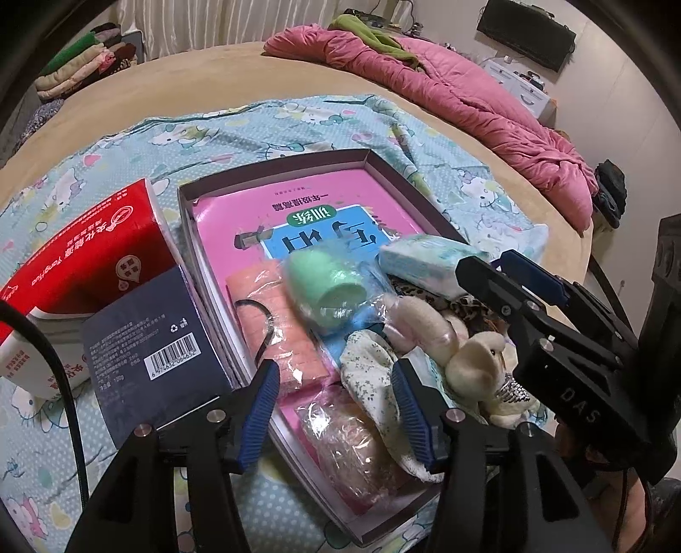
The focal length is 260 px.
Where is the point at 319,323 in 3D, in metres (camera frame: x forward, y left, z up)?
(0.161, 0.011, -0.016)

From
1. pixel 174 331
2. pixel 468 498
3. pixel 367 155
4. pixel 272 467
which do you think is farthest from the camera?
pixel 367 155

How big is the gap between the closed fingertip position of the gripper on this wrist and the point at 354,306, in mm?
43

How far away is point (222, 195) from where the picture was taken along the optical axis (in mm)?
219

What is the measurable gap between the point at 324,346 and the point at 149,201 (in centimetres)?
14.7

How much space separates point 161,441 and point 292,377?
8.9 cm

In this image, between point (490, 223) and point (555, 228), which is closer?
point (490, 223)

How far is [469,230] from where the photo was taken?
27.7 cm

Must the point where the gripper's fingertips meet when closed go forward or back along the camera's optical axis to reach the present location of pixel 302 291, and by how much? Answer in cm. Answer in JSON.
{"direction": "forward", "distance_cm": 2.7}

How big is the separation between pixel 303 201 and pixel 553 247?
0.42 metres

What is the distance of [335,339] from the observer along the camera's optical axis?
18.1cm

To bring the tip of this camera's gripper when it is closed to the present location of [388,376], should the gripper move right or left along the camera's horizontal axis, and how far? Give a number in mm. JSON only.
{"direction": "right", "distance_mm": 26}

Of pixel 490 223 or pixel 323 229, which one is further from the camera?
pixel 490 223

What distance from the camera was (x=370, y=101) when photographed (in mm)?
447

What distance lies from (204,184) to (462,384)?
0.25m

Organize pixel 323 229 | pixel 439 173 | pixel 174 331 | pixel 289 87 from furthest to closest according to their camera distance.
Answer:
pixel 289 87
pixel 439 173
pixel 323 229
pixel 174 331

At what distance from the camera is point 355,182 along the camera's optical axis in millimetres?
277

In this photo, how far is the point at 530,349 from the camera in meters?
0.07

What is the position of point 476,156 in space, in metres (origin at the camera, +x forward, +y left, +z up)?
(0.442, -0.296, 0.302)

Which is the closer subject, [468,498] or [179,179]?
[468,498]

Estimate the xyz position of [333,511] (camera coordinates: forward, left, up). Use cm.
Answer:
(11.2, 0.3, -12.2)

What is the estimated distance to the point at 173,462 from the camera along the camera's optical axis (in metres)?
0.06

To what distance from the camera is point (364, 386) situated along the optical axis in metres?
0.12

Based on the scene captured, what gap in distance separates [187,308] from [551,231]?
56.9 cm

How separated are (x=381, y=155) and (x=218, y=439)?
0.38m

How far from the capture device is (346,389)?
133 mm

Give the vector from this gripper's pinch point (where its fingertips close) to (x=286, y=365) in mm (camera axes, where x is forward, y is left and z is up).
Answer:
(16, 30, -5)
